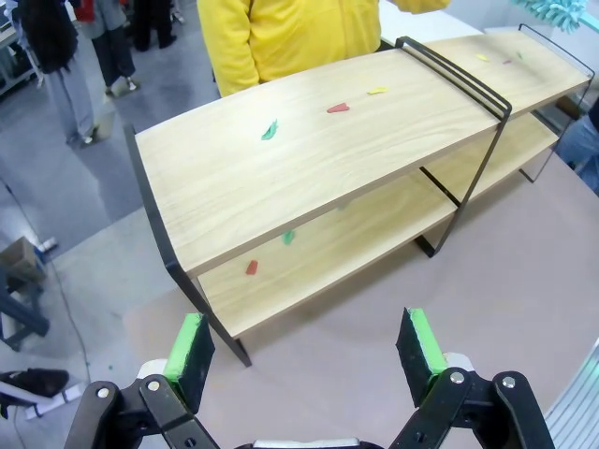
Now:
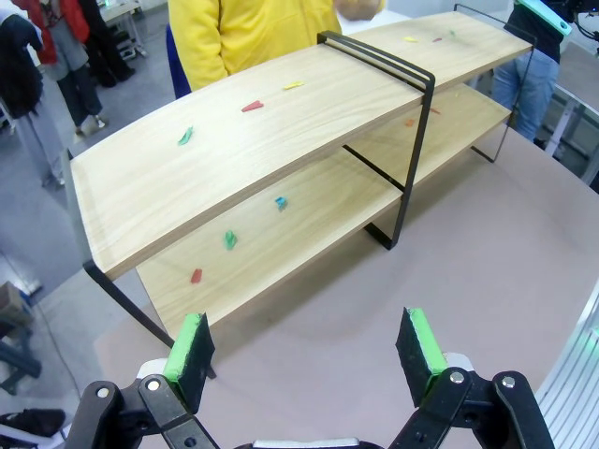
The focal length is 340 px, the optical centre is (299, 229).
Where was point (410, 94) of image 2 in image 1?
[487, 119]
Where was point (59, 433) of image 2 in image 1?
[60, 394]
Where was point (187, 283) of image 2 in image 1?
[242, 274]
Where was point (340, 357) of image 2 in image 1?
[374, 357]
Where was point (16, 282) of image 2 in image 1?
[31, 237]
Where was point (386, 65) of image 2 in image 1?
[464, 84]
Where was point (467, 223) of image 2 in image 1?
[503, 240]
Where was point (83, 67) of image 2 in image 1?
[120, 28]
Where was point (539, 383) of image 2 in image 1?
[549, 402]
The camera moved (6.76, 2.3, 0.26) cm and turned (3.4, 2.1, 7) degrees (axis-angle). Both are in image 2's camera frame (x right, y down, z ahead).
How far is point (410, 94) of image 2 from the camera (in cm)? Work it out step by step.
Same point in image 1: (487, 119)
Lens distortion: too large to triangulate
Depth by eye ≈ 37.1 cm
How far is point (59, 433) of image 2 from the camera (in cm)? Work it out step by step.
Same point in image 1: (60, 394)
Lens distortion: too large to triangulate
Depth by eye ≈ 112.3 cm
